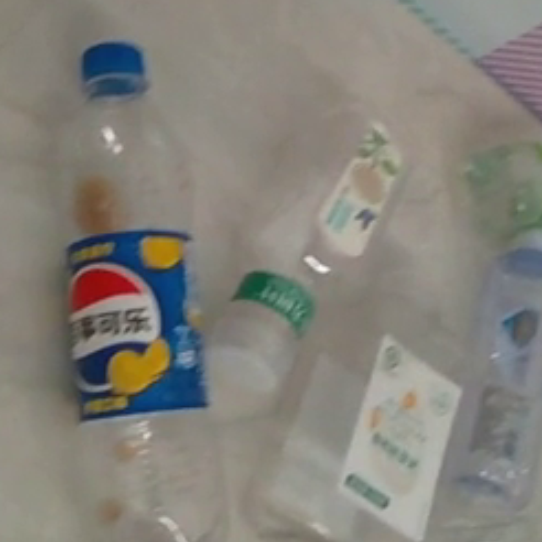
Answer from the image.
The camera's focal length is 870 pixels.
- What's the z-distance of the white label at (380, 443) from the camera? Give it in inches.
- 16.7 in
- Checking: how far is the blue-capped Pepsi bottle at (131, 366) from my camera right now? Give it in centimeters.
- 35.4 cm
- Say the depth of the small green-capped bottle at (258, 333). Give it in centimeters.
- 40.8 cm
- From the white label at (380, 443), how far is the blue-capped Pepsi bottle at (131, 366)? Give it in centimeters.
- 14.1 cm
